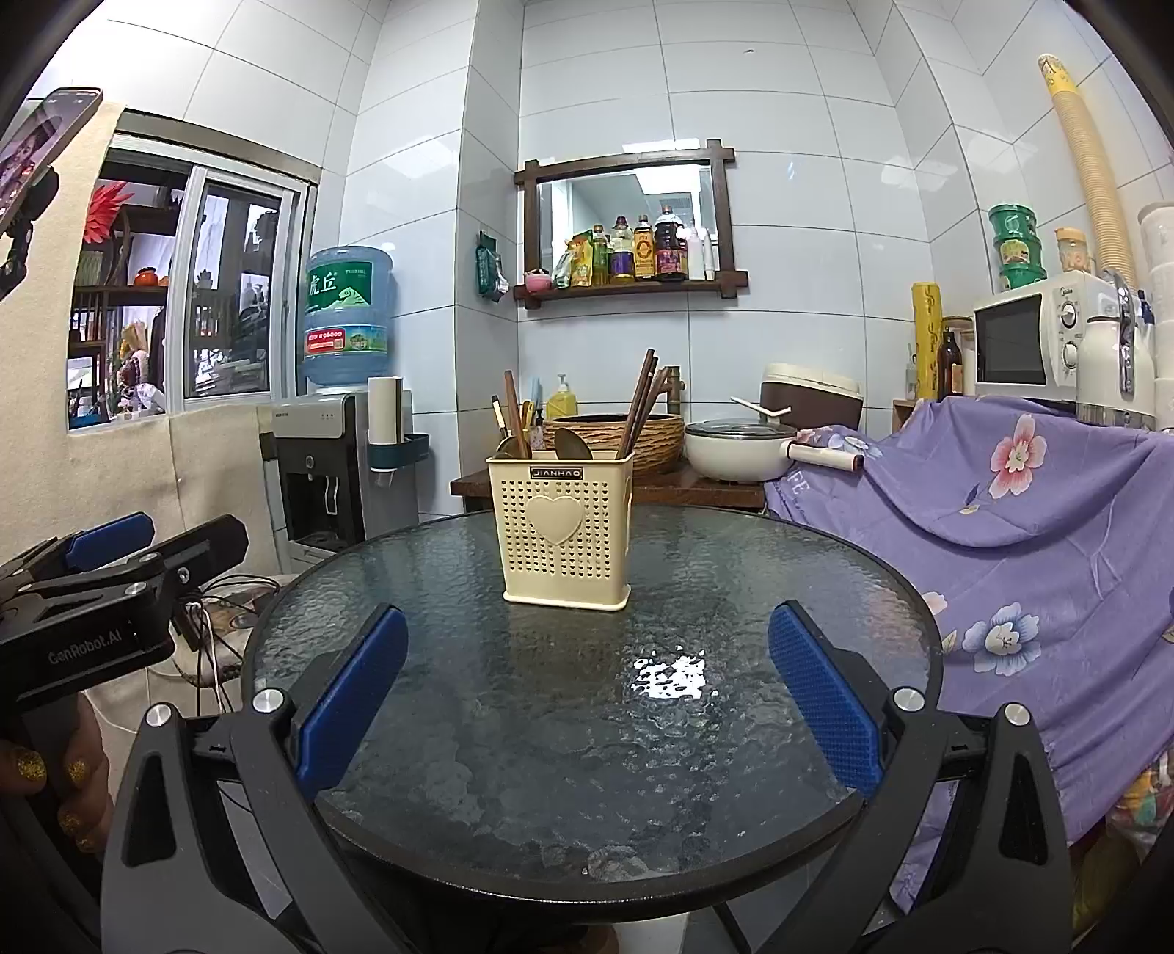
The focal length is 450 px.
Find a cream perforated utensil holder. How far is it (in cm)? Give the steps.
Position in the image: (564, 514)
Edges: (497, 528), (628, 531)
Span in pixels = √((628 − 497)² + (531 − 528)²) = 131 px
Actual span ≈ 13.5 cm
Depth = focal length × actual span / span in pixels = 450 × 13.5 / 131 = 46.4 cm
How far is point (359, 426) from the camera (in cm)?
101.7
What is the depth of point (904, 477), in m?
0.790
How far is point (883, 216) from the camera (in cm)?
109.7
